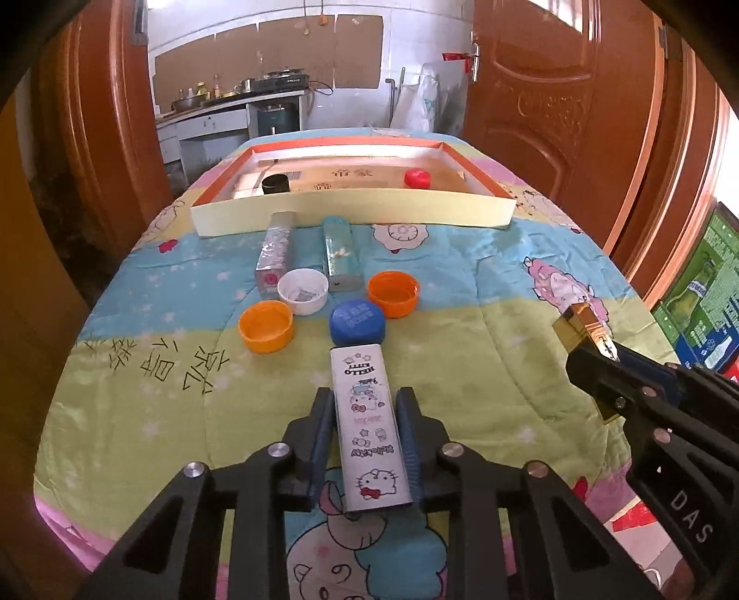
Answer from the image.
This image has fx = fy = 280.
Operator: Tell me how far into the scene the surface at x=304, y=252 sits, measured from the camera.
A: 203 mm
B: 407 mm
Robot: A
Operator: Tell me how far into the scene the surface at x=551, y=198 sits, measured from the camera.
A: 584 mm
B: 1023 mm
Robot: A
Operator: Tell me how far into the scene the surface at x=433, y=141 sits, measured from the camera.
A: 366 mm
B: 771 mm
Robot: A
Operator: Tell me how far into the scene the surface at x=418, y=423 sits, measured from the camera.
A: 94 mm
B: 48 mm
Robot: A
Operator: Tell me how far into the scene the surface at x=458, y=548 sits, measured from the camera.
A: 46 mm
B: 29 mm
C: 18 mm
D: 73 mm
Robot: A
Operator: Tell me how far into the scene the surface at x=261, y=377 sits, measured from the camera.
A: 78 mm
B: 133 mm
Robot: B
Operator: What's the range from the camera to the surface at x=281, y=199?
A: 206 mm
B: 292 mm
Robot: A
Operator: I'm wondering how far the surface at x=458, y=548 is from the surface at x=433, y=141.
A: 795 mm
B: 1352 mm
C: 275 mm
D: 468 mm
Robot: D
